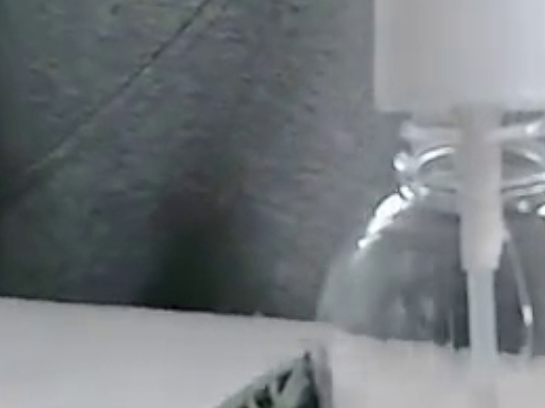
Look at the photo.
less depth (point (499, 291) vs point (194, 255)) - point (499, 291)
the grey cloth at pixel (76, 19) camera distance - 34cm
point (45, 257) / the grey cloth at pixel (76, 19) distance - 10cm
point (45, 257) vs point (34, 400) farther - point (45, 257)
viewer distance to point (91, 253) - 39cm
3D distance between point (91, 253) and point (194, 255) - 4cm
